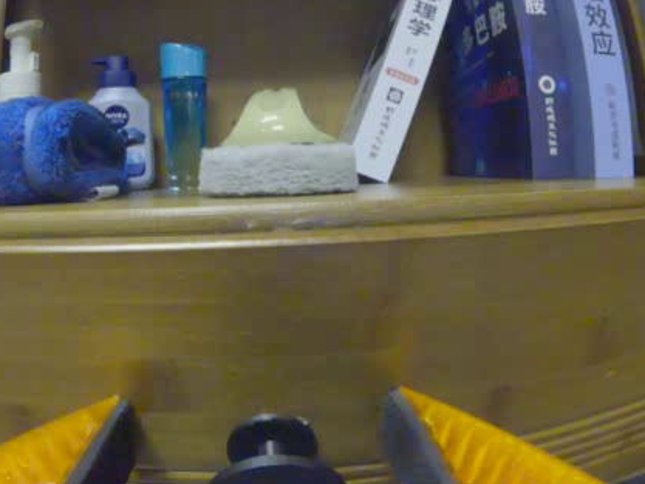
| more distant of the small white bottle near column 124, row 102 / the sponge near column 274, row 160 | The small white bottle. |
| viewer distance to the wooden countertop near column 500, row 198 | 160mm. |
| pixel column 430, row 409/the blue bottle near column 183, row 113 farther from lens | The blue bottle near column 183, row 113. |
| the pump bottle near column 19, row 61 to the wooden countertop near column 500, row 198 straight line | 429mm. |
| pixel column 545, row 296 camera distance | 158mm. |
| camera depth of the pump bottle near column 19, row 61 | 372mm. |
